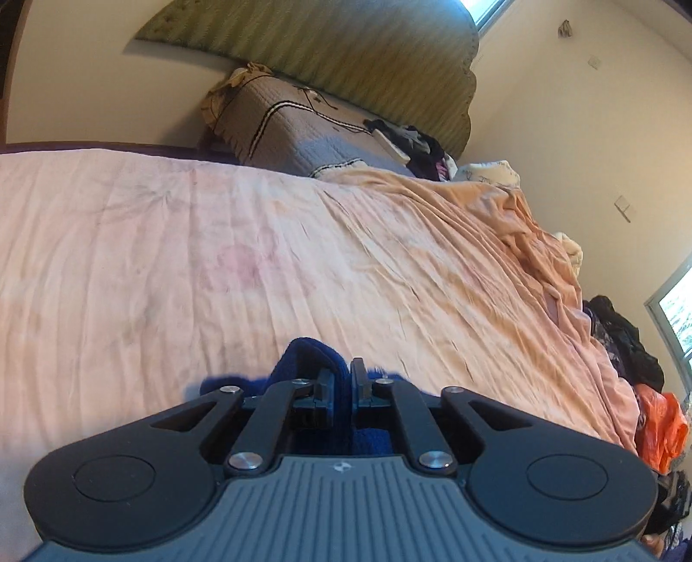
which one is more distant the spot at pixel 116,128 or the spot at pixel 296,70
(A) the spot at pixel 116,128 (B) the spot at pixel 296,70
B
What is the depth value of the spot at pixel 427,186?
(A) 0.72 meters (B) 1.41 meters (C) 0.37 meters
A
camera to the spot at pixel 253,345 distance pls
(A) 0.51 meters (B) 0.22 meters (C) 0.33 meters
B
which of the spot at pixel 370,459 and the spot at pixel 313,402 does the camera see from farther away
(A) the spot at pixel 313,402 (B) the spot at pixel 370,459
A
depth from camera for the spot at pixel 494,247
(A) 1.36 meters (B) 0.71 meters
B
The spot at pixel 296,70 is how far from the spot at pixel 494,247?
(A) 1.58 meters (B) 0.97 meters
B
